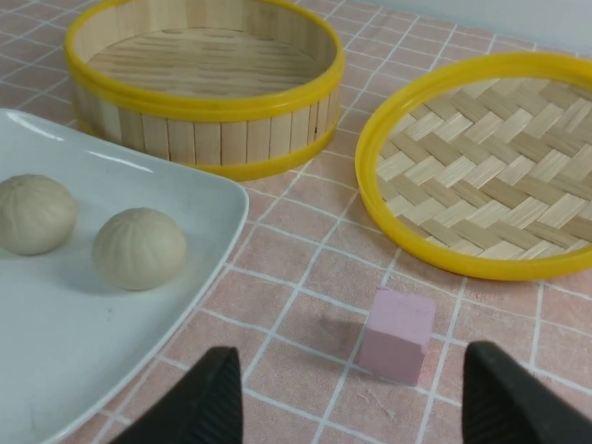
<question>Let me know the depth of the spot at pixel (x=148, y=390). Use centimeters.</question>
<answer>32.0</answer>
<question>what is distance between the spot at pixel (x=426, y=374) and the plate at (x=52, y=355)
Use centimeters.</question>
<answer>20.3</answer>
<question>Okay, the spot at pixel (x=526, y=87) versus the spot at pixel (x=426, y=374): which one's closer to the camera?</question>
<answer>spot at pixel (x=426, y=374)</answer>
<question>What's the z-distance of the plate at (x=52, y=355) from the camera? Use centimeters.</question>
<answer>33.1</answer>
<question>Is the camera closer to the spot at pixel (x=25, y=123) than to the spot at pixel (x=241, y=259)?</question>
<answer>No</answer>
